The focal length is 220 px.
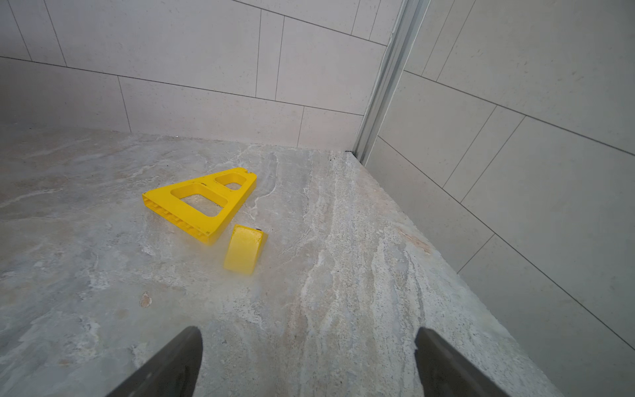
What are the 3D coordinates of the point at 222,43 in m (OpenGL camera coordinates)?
(-0.135, 0.242, -0.349)

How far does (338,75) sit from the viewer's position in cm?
42.6

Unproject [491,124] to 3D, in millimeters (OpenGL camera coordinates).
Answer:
(240, 102, -291)

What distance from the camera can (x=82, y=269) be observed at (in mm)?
193

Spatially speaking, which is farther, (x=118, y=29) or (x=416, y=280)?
(x=118, y=29)

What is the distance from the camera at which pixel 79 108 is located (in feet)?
1.149

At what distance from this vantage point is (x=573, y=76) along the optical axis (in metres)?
0.223

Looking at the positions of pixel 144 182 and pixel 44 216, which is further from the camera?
pixel 144 182

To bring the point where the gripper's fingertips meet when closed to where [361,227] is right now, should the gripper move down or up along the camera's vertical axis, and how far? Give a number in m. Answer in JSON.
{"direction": "up", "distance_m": 0.025}

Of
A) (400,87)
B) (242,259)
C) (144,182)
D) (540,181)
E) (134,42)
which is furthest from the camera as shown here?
(400,87)

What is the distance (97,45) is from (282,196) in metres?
0.332

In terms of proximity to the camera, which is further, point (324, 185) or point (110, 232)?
point (324, 185)

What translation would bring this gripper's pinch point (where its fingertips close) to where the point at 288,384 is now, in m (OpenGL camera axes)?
(-0.015, -0.069, -0.066)

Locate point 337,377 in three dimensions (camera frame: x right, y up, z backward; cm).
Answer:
(2.2, -12.2, -17.1)

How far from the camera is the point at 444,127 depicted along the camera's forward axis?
354 mm

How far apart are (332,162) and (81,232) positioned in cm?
37.6

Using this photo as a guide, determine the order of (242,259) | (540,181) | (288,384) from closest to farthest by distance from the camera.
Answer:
(288,384)
(242,259)
(540,181)

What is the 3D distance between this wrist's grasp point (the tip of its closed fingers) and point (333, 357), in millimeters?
108

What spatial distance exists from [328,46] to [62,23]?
37.8 centimetres

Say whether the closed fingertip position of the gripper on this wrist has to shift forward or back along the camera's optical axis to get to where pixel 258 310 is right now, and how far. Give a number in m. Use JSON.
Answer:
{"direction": "forward", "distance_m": 0.103}

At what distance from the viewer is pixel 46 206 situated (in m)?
0.233

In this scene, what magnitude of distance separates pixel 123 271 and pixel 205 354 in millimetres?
107

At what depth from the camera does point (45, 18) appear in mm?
291

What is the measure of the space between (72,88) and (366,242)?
483 millimetres

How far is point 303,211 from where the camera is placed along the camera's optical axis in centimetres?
31.6

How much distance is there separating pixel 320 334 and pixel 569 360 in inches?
10.43

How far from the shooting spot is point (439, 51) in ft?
1.178
